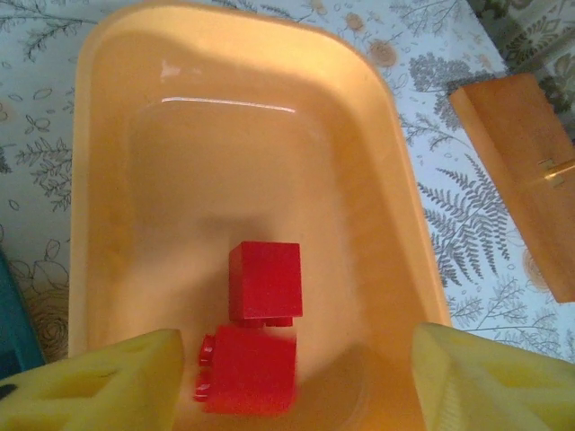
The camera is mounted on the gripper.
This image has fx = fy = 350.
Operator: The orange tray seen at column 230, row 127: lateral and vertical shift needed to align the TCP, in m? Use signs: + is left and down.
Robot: (+0.042, -0.023)
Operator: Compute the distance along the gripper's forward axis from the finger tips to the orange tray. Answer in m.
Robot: 0.164
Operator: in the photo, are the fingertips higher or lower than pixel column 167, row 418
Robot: higher
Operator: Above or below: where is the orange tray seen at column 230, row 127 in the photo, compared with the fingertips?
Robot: above
